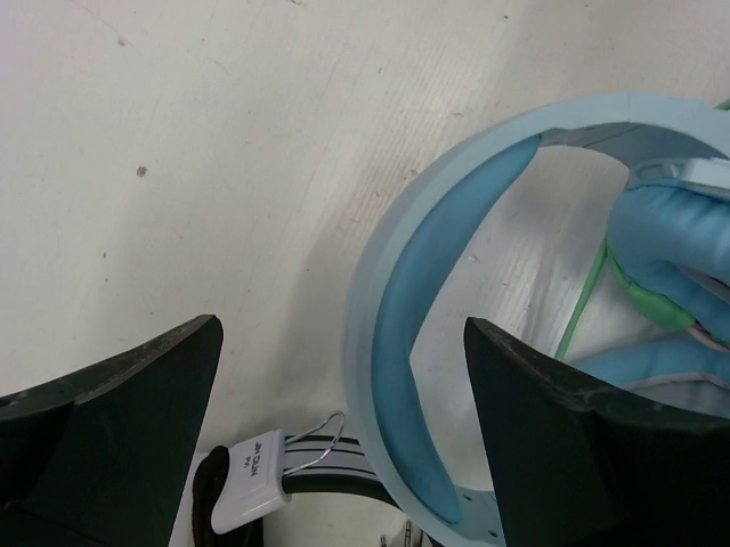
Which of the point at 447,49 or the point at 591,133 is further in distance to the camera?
the point at 447,49

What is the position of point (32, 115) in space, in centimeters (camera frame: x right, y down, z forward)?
(-19.3, -9.7, 26.4)

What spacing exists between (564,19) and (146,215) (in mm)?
251

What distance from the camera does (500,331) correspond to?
0.413 ft

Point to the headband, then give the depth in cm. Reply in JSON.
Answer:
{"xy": [399, 285], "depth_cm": 14.0}

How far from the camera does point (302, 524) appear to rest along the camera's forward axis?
0.889ft

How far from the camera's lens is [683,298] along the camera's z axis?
0.595 feet

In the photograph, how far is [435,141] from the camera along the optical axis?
23.9cm

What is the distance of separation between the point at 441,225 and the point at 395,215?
0.02 metres

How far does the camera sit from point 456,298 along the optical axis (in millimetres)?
246

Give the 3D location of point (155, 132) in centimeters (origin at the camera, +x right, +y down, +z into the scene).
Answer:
(-11.6, -8.4, 25.6)

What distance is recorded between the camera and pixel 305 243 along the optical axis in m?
0.25

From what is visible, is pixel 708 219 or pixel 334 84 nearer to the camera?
pixel 708 219

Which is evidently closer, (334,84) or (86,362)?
(334,84)

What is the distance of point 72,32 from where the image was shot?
256mm

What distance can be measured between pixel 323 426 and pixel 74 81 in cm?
24.7

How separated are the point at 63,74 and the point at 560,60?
10.95 inches

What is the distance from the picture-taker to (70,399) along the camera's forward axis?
8.0 centimetres
